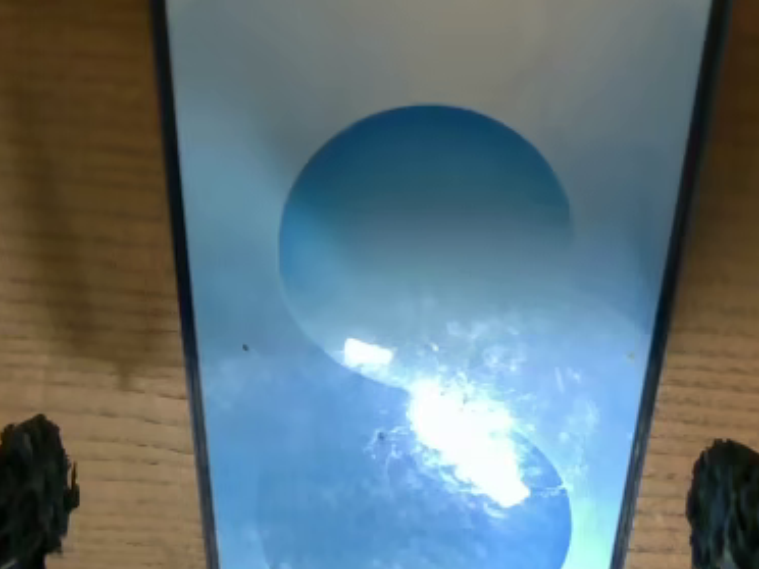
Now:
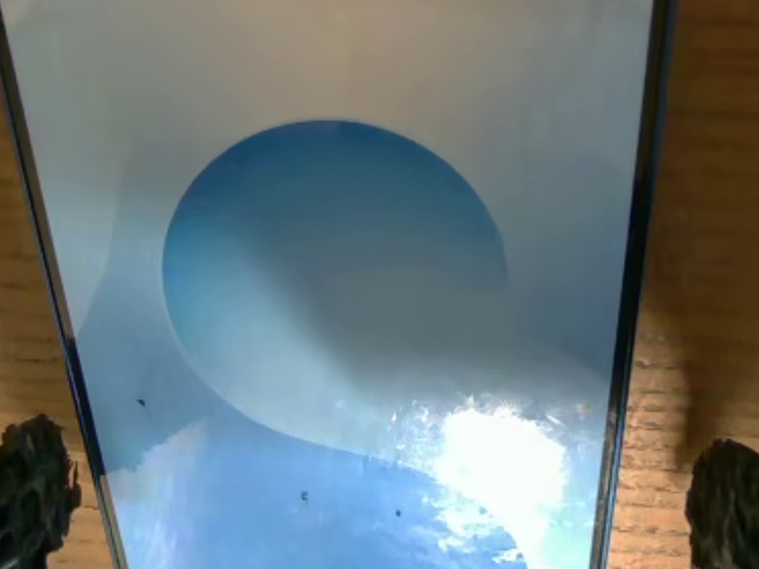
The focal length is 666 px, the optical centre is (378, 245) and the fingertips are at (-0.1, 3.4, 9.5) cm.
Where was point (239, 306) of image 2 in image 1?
[341, 263]
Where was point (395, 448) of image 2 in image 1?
[464, 392]
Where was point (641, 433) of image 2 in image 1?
[667, 388]
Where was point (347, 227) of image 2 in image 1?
[441, 197]
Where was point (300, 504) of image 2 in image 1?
[374, 444]
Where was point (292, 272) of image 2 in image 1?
[390, 235]
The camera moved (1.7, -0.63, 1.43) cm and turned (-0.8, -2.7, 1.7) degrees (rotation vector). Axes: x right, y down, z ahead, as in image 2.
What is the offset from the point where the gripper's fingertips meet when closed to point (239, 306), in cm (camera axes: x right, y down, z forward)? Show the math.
Same point in image 1: (341, 263)
Lens distortion: small
With the camera's turn undone = (341, 263) rotated by (0.8, 2.7, -1.7) degrees = (373, 254)
Shift in x = 373 - 239 = 134 px
Pixels from centre = 373 - 378 = -5 px
Depth = (focal length × move right - pixels from centre × move ahead) / shift = (666 × 1.7 - (-5) × 1.43) / 134 = (1132.2 - (-7.15)) / 134 = 1139.35 / 134 = 8.5 cm
Right of the camera = (x - centre x) × depth / focal length = (239 - 378) × 8.5 / 666 = -1.8 cm
Down from the camera = (y - centre y) × depth / focal length = (306 - 245) × 8.5 / 666 = 0.8 cm
From the fingertips = (right, down, depth) - fingertips = (-1.8, 0.8, 8.5) - (-0.1, 3.4, 9.5) = (-1.7, -2.6, -1.0) cm
Between the fingers? no
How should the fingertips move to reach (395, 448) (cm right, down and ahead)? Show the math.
Same point in image 1: (464, 392)
Lens distortion: small
With the camera's turn undone = (464, 392) rotated by (0.8, 2.7, -1.7) degrees = (500, 380)
Shift in x = 500 - 395 = 105 px
Pixels from centre = 500 - 378 = 122 px
Depth = (focal length × move right - pixels from centre × move ahead) / shift = (666 × 1.7 - 122 × 1.43) / 105 = (1132.2 - 174.46) / 105 = 957.74 / 105 = 9.1 cm
Right of the camera = (x - centre x) × depth / focal length = (395 - 378) × 9.1 / 666 = 0.2 cm
Down from the camera = (y - centre y) × depth / focal length = (448 - 245) × 9.1 / 666 = 2.8 cm
From the fingertips = (right, down, depth) - fingertips = (0.2, 2.8, 9.1) - (-0.1, 3.4, 9.5) = (0.3, -0.6, -0.4) cm
Between the fingers? yes
